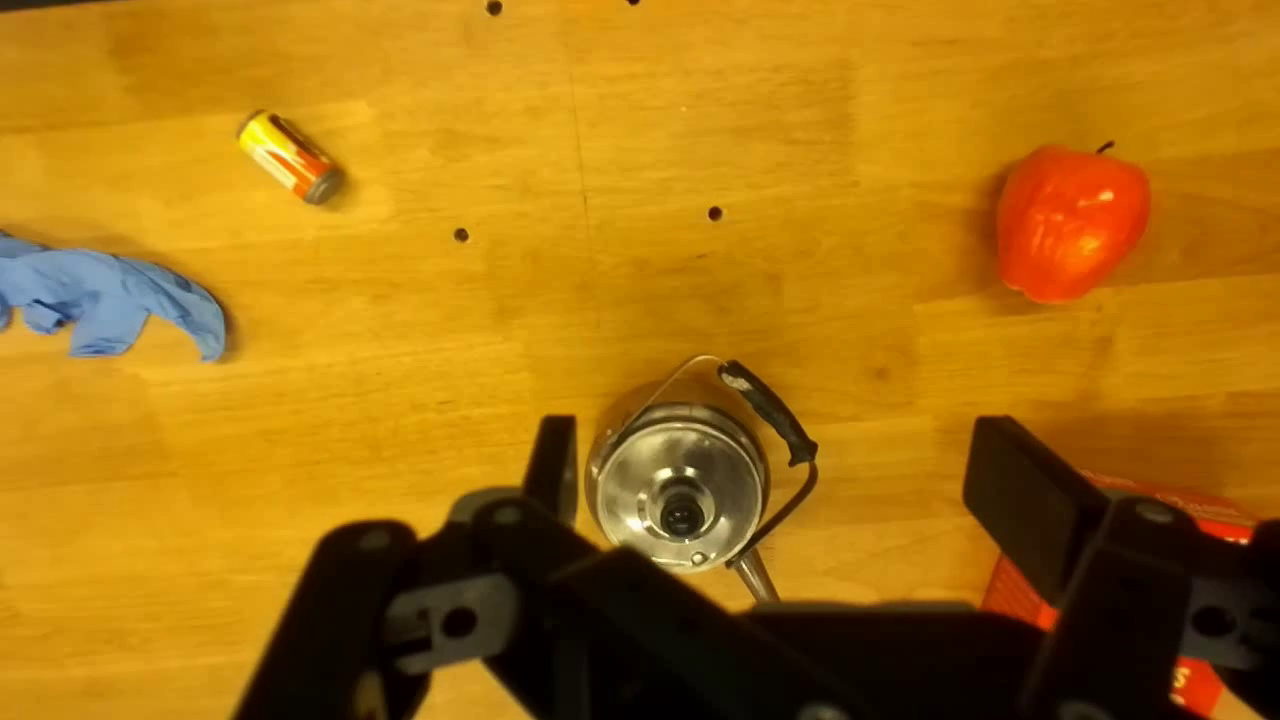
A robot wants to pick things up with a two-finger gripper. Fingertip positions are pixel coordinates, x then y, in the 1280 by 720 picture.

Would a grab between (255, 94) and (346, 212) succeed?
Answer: Yes

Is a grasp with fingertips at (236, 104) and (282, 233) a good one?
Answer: No

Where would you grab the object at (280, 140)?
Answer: [[271, 186], [321, 128]]

